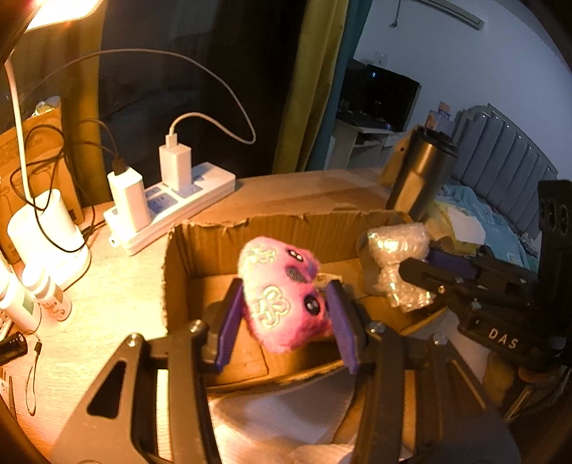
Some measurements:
A grasp on the plush requires a jaw opening of about 37 mm.
The nearer to the camera, of the shallow cardboard box located at x=203, y=248 and the plush, is the plush.
The distance separating the plush located at x=285, y=314 and the shallow cardboard box located at x=203, y=248 is roughly 114 mm.
